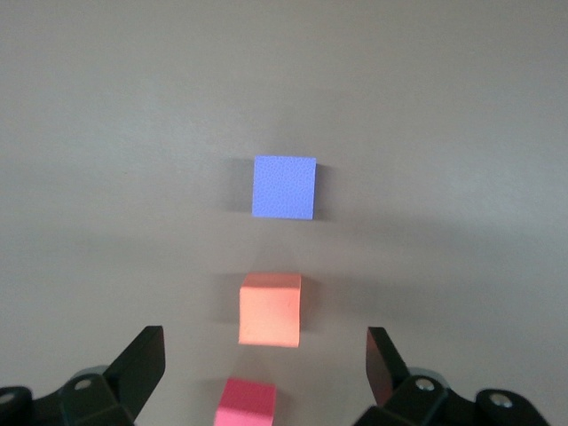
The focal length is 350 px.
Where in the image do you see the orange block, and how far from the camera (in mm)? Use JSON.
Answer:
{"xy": [269, 310], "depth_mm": 352}

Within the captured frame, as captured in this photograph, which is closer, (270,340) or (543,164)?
(270,340)

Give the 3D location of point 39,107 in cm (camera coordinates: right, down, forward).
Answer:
(-28.7, -12.7, 39.5)

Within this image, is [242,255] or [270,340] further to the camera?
[242,255]

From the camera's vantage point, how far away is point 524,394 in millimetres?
416

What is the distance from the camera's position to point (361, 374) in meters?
0.419

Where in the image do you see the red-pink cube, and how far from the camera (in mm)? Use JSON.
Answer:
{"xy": [245, 401], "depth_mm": 386}

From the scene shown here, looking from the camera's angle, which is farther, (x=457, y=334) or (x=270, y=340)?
(x=457, y=334)

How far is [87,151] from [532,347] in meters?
0.577

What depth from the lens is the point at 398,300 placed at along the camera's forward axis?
16.07 inches

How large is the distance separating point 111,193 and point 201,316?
18.1cm

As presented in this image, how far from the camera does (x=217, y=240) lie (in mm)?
407

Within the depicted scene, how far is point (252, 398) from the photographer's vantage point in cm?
39.3

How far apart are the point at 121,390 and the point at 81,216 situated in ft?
1.162

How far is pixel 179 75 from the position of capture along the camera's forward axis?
38.8 cm

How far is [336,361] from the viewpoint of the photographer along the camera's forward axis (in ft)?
1.373

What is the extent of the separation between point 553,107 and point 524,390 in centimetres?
33.6

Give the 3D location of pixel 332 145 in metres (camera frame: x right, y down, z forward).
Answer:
(0.052, -0.082, 0.392)

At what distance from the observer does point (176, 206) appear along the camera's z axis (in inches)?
15.89

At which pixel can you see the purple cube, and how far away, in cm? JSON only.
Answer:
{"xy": [284, 187], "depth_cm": 34.0}
